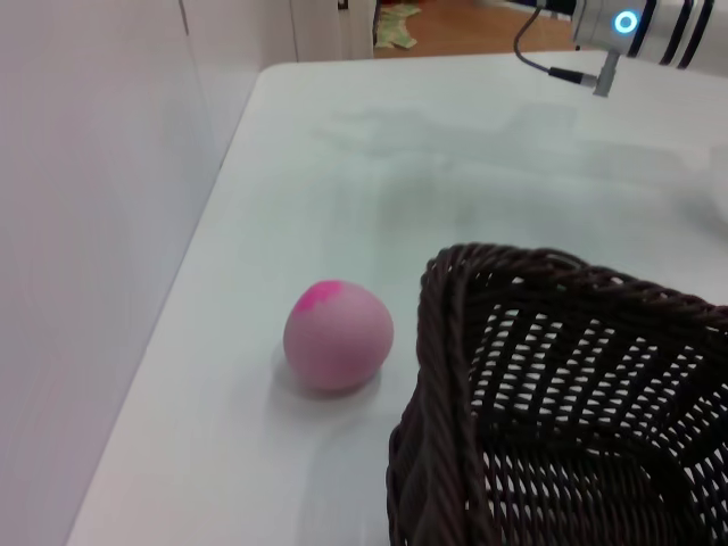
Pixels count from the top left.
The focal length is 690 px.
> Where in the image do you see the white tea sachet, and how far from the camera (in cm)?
not in the image
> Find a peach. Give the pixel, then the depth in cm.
<338, 336>, 38.6 centimetres
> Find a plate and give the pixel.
can't see any plate
